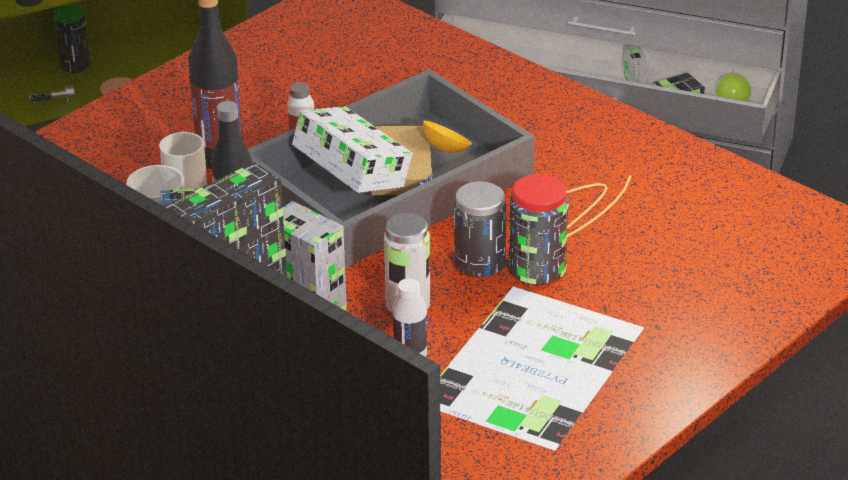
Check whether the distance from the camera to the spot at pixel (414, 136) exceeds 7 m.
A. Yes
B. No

B.

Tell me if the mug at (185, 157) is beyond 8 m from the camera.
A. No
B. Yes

A.

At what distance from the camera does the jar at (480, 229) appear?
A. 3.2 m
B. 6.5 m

A.

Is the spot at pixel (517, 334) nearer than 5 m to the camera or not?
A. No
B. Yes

B.

